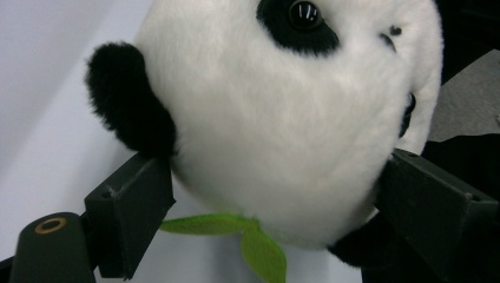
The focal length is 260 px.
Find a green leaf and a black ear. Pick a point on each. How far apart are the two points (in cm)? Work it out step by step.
Green leaf: at (210, 224), depth ≈ 9.1 cm
Black ear: at (135, 114), depth ≈ 7.5 cm
Gap in the image plane ≈ 4.2 cm
Depth gap = 9.1 - 7.5 = 1.6 cm
Total distance = √(gap in the image plane² + depth gap²) = √(4.2² + 1.6²) = 4.5 cm
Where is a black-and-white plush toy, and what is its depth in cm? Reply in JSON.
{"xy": [289, 84], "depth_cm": 7.7}
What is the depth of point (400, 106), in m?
0.09
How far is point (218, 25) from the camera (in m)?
0.08
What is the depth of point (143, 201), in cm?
7.5
